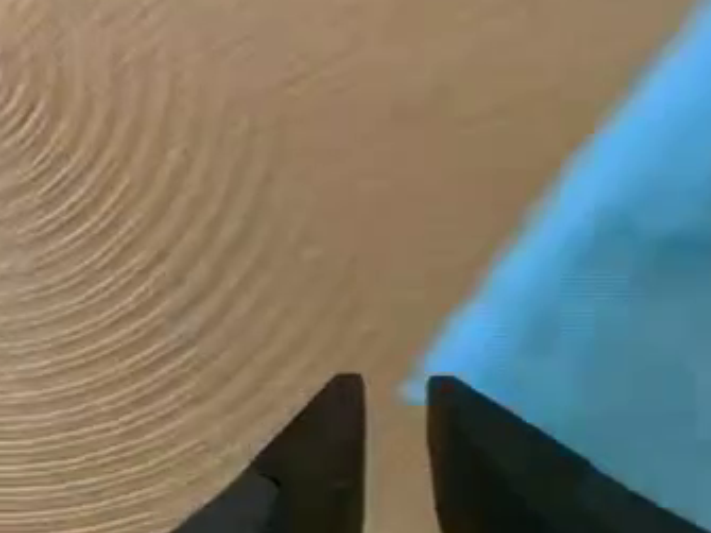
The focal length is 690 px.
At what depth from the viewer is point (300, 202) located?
139mm

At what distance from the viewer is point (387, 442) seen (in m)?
0.146

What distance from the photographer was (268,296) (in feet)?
0.463

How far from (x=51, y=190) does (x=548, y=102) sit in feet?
0.328

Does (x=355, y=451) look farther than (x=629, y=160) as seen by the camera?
No

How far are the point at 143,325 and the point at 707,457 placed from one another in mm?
124

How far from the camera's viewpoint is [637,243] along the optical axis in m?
0.144

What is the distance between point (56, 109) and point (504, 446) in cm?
10.5

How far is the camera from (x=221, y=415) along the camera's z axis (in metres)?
0.144

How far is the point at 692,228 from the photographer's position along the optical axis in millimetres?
144

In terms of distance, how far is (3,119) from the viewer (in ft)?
0.429

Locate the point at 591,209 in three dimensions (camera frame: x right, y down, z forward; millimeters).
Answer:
(48, -12, 143)

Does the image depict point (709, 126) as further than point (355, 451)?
Yes

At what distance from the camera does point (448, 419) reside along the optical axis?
0.089 metres

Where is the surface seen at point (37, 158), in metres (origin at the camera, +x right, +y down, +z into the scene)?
(-0.063, -0.021, 0.132)

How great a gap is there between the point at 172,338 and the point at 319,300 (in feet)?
0.103

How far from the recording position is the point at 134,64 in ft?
0.430

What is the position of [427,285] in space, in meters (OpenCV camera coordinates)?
(0.015, 0.004, 0.143)

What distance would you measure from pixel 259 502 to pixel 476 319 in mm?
89
